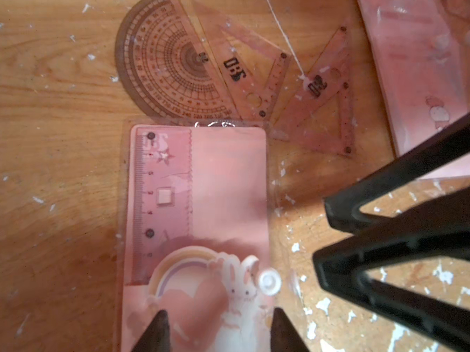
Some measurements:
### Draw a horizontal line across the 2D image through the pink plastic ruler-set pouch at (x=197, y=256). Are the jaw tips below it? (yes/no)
Yes.

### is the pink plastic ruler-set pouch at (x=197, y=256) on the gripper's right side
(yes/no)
No

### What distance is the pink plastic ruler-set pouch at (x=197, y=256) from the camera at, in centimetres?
It's roughly 11.8 cm from the lens.

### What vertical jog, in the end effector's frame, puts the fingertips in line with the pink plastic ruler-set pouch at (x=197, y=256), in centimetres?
Around 0.6 cm up, I think.

